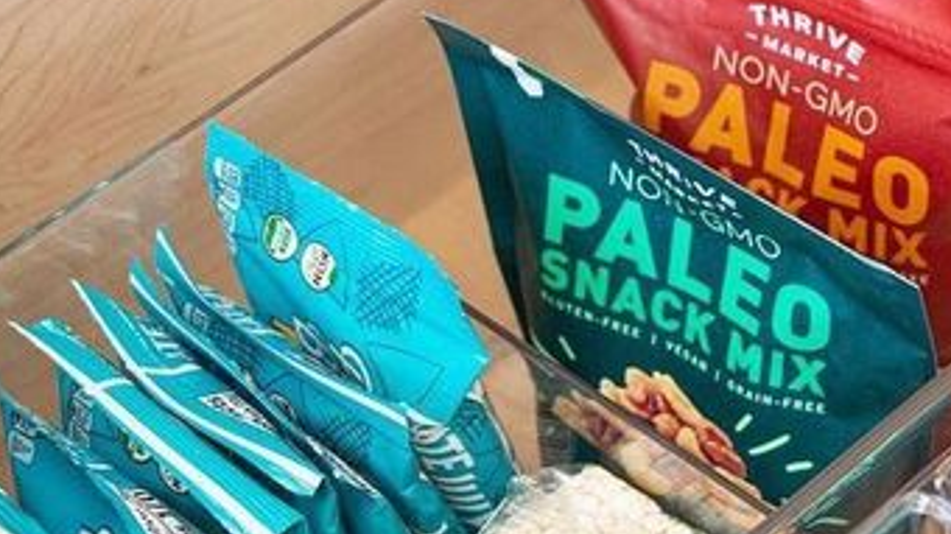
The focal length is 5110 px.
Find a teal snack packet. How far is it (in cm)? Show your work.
Pixel: (681, 283)
Opposite edges: (434, 32), (871, 423)
Size in the image = sqrt((871 - 434)^2 + (423 - 32)^2) = 586 px
Physical size: about 15.3 cm
Depth = focal length * physical size / size in the image = 5110 * 15.3 / 586 = 133.4 cm
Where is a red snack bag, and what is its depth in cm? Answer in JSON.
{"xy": [837, 26], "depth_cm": 135.4}
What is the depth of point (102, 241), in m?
1.35
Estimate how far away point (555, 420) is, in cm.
131.6
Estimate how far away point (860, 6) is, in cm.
135.0
